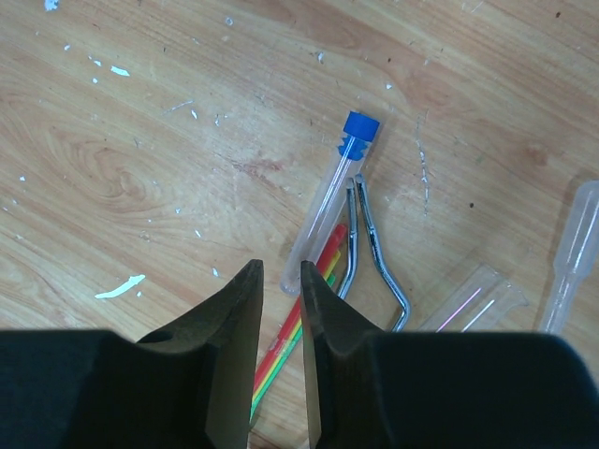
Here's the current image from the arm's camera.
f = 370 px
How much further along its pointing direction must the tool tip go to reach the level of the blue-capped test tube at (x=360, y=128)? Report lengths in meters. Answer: The blue-capped test tube at (x=360, y=128): 0.035 meters.
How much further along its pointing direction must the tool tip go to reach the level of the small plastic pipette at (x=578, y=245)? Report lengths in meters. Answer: The small plastic pipette at (x=578, y=245): 0.005 meters.
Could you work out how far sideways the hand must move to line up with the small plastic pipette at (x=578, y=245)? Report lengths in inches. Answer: Estimate: 4.7 inches right.
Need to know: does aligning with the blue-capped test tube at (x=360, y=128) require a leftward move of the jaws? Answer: no
